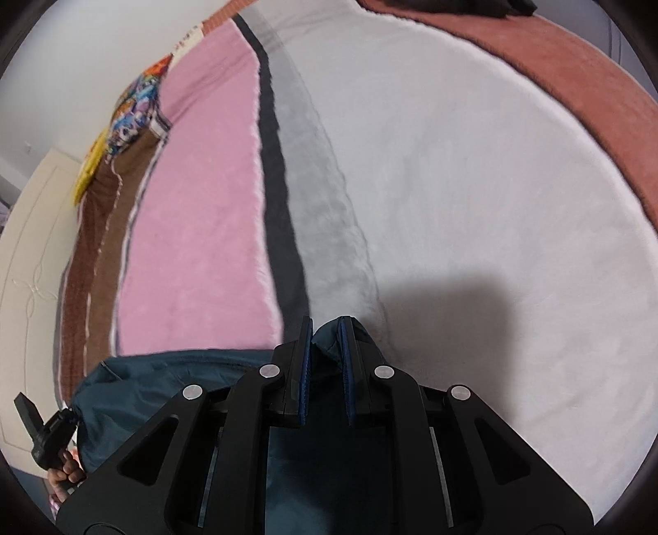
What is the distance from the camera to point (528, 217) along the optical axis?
124 millimetres

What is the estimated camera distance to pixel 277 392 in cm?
7.2

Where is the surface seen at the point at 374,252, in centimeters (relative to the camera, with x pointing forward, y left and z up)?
(16.3, -3.0, 0.7)

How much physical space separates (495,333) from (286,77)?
1.487 feet

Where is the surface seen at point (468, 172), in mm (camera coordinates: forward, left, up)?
(152, -101, 66)

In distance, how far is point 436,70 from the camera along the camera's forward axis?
202mm

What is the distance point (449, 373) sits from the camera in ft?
0.389

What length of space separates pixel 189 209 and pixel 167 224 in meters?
0.056

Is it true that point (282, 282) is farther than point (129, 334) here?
No

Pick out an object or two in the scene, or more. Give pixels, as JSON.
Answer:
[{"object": "cream headboard", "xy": [29, 255]}]

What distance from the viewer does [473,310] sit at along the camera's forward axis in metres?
0.125

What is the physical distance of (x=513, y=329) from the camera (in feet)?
0.363

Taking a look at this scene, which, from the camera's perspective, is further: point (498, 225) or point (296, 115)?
point (296, 115)

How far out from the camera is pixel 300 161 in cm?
22.6

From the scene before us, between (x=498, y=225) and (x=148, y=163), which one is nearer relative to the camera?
(x=498, y=225)

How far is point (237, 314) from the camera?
0.193 meters

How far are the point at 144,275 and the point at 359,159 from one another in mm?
330

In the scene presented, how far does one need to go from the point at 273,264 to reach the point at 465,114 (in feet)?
0.691
